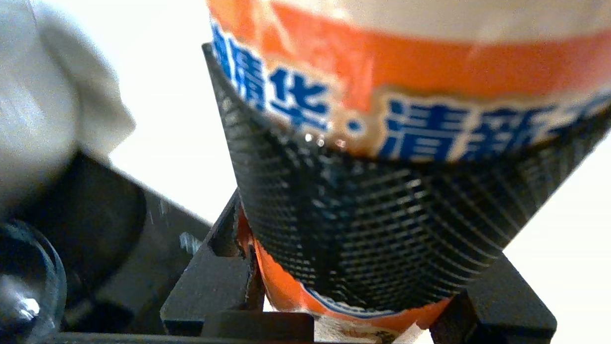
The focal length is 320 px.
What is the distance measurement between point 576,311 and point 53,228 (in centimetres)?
39.7

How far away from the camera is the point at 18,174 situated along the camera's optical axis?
0.873 feet

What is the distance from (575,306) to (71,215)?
39.0cm

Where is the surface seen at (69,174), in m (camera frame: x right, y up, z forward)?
(-0.225, -0.003, 0.308)

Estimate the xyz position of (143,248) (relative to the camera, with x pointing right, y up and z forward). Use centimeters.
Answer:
(-12.7, -6.0, 25.2)

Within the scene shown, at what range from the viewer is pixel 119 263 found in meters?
0.24

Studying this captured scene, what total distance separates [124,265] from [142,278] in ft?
0.07

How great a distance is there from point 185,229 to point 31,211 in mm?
143

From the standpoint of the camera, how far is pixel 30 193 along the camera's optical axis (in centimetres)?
28.0

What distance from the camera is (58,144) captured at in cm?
29.5

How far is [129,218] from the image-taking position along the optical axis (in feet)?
0.89

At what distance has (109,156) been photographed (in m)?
0.33

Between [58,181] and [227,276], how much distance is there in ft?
1.00

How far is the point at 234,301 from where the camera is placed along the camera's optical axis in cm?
7.8

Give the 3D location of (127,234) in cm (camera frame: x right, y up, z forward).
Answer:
(-14.4, -5.0, 26.1)

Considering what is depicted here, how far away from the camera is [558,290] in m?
0.21

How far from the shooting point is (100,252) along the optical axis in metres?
0.25

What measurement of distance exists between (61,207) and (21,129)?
0.07 meters
